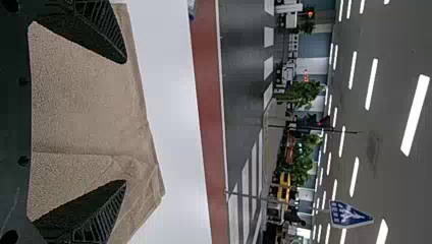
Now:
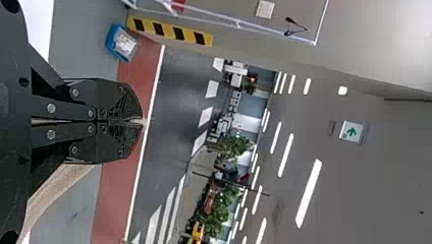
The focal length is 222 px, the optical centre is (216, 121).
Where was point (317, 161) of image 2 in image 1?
[421, 77]
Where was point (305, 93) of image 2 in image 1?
[385, 2]
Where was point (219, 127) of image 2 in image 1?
[284, 76]
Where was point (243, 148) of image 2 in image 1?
[315, 92]
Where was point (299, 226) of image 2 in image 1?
[406, 154]
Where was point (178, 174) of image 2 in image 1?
[256, 130]
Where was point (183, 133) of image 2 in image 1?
[252, 88]
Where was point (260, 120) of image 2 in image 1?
[327, 58]
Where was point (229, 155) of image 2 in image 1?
[302, 101]
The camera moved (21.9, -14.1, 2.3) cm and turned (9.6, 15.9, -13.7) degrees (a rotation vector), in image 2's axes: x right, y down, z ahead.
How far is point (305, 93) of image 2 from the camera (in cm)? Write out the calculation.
In image 1: (385, 2)
Lens distortion: small
With the camera's turn undone = (385, 2) rotated by (-9.6, -15.9, 13.7) degrees = (311, 87)
Parallax in x = 311 - 305 = 6 px, too small to triangulate
Depth by eye ≈ 604.0 cm
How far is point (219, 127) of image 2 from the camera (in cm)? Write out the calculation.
In image 1: (284, 76)
Lens distortion: small
With the camera's turn undone = (284, 76) rotated by (-9.6, -15.9, 13.7) degrees = (224, 124)
Parallax in x = 224 - 219 = 5 px, too small to triangulate
Depth by eye ≈ 958.9 cm
